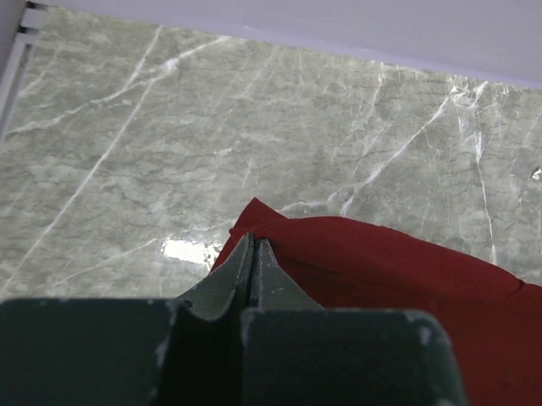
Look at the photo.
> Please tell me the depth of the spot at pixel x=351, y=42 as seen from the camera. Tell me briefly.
The distance between the lens and the spot at pixel x=351, y=42 is 33.0cm.
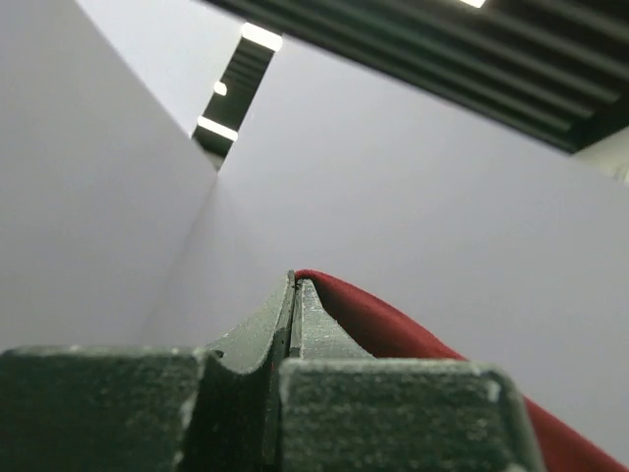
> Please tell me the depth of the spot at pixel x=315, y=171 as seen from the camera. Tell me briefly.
The distance between the lens and the spot at pixel x=315, y=171 is 80.9cm.
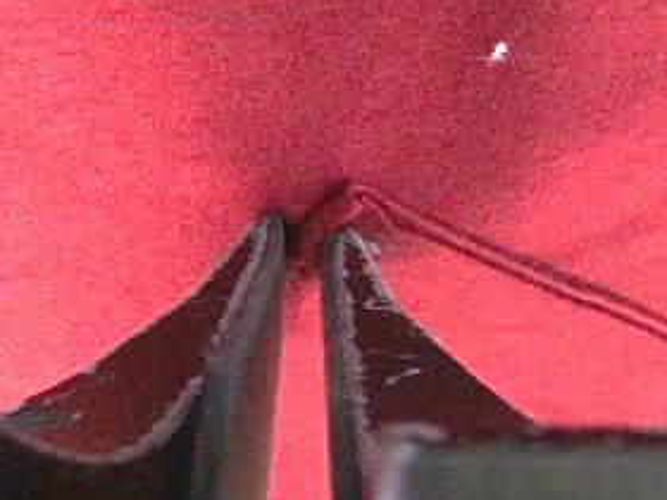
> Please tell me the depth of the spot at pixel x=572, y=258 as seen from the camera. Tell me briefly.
The distance between the lens and the spot at pixel x=572, y=258 is 15.9cm.
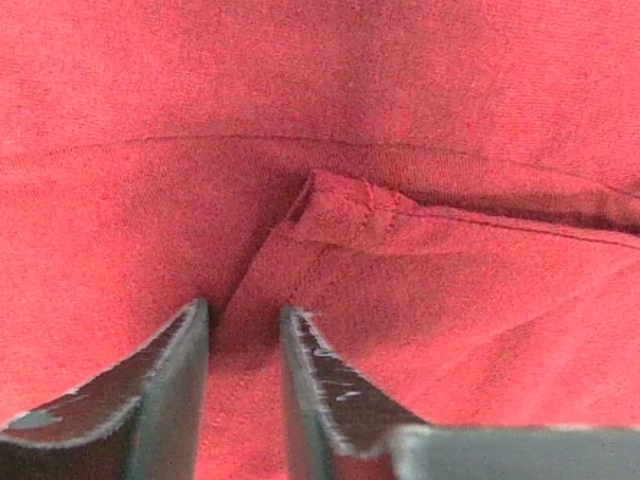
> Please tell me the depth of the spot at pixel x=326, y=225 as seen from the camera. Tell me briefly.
The distance between the lens and the spot at pixel x=326, y=225 is 13.4cm.
